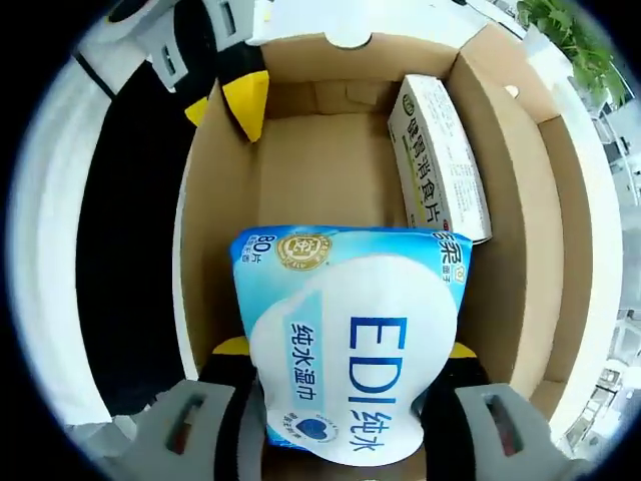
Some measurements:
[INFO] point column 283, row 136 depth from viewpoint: 16 cm
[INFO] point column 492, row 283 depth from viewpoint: 9 cm
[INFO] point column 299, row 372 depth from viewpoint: 6 cm
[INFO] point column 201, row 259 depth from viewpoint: 8 cm
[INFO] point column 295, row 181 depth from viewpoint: 16 cm
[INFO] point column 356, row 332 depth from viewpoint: 6 cm
